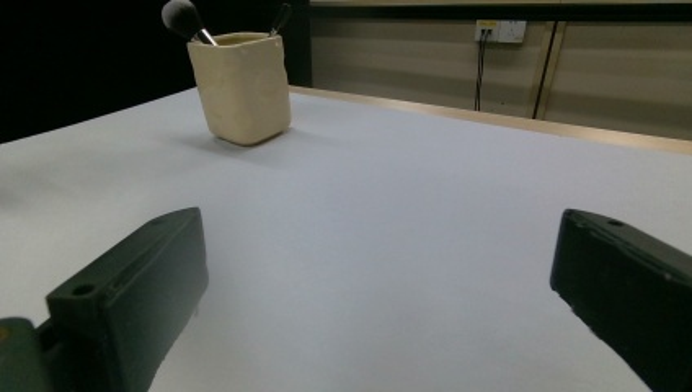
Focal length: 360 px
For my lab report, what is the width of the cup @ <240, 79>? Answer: It's about 9.5 cm across.
